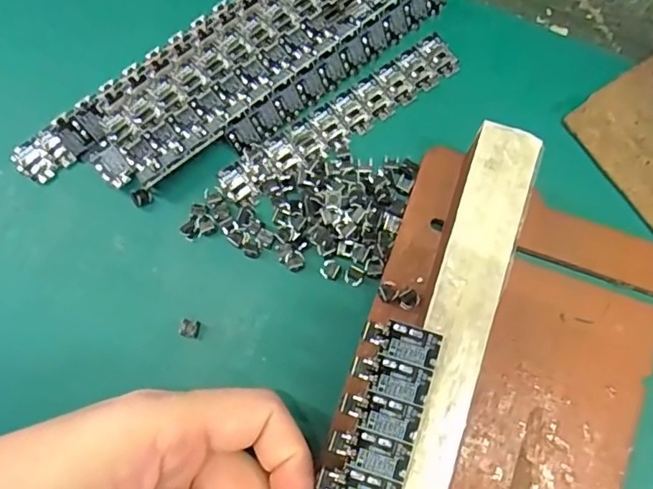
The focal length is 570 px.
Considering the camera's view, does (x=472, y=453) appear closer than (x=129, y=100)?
Yes

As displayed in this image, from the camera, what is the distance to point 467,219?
0.182 meters

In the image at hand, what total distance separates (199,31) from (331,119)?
0.207 feet

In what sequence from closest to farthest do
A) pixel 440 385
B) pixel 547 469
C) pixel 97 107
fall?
pixel 440 385 < pixel 547 469 < pixel 97 107

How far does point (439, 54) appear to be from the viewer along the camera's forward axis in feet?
0.777

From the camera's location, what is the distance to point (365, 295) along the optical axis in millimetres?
215

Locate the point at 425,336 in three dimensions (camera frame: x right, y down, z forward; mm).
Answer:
(30, 28, 172)

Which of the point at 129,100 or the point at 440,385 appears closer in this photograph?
the point at 440,385

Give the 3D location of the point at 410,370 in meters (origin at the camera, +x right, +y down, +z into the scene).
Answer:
(0.025, 0.038, 0.170)

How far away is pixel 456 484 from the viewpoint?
0.195 meters

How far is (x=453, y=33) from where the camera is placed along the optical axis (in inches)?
9.43

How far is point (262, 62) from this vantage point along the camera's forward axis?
9.00 inches

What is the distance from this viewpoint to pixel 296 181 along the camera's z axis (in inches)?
8.74

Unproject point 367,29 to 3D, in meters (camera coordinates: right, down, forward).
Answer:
(0.016, -0.085, 0.226)

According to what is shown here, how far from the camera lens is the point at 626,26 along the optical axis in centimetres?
24.1

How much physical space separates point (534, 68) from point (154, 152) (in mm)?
158

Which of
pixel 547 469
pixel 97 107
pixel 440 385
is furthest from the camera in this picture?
pixel 97 107

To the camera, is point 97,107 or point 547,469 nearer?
point 547,469

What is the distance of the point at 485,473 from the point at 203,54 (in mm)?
190

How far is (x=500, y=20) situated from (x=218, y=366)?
0.184m

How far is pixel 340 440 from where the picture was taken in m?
0.164

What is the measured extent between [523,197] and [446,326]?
1.93 inches
